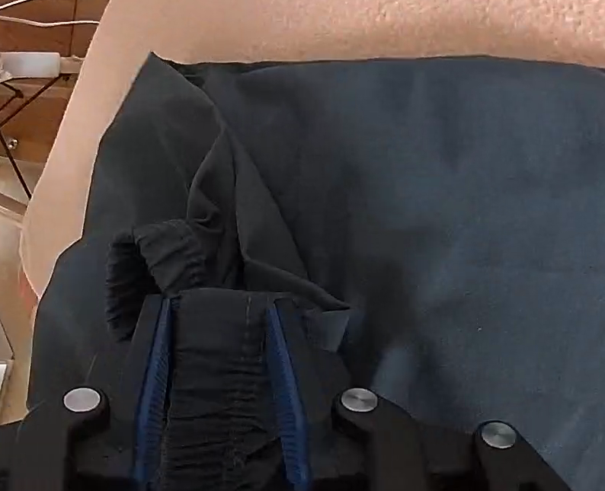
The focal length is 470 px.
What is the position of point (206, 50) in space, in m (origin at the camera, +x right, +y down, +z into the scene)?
(-0.049, -0.104, 0.233)

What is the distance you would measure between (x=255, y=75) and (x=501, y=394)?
148mm

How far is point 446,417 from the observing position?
128 millimetres

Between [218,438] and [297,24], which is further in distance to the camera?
[297,24]

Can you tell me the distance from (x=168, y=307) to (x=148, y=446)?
0.040m

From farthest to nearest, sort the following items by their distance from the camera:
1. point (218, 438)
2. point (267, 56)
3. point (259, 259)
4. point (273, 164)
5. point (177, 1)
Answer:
1. point (177, 1)
2. point (267, 56)
3. point (273, 164)
4. point (259, 259)
5. point (218, 438)

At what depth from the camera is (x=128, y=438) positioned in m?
0.071

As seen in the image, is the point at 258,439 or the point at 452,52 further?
the point at 452,52

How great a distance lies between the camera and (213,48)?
23.0cm

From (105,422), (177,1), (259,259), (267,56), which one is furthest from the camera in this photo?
(177,1)

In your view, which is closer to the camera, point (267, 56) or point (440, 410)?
point (440, 410)

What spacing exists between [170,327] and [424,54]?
12.5 centimetres

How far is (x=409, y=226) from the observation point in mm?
140

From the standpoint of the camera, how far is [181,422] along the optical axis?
0.106 metres

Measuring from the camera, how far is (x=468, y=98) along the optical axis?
0.131m

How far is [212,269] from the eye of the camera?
0.140m

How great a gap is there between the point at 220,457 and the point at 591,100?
13.9 cm

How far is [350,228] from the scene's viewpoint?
153 millimetres

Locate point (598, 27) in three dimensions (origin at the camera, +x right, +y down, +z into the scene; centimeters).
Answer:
(9.7, -6.3, 11.6)

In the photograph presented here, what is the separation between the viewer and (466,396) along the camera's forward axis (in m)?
0.124

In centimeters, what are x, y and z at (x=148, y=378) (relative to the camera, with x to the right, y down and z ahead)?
(-2.8, 2.6, 8.5)

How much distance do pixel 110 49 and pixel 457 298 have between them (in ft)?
0.993
